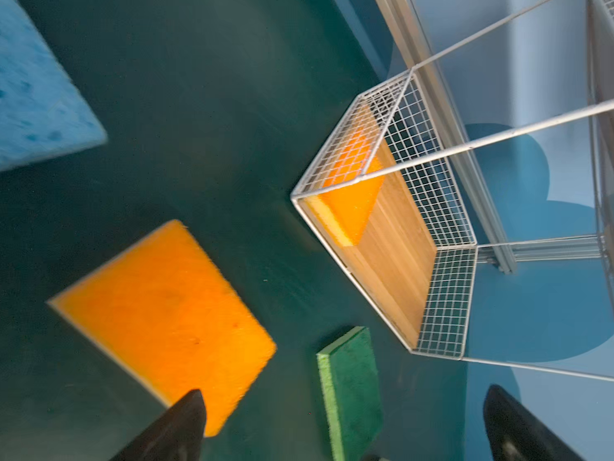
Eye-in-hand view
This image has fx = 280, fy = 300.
> Estimate depth: the green sponge at pixel x=346, y=358. No need to be exact.
About 11 inches.
> i need the depth for the orange sponge at pixel x=156, y=307
No need to be exact.
About 6 inches.
> length the orange sponge at pixel x=156, y=307 please
No need to be exact.
About 5 inches.
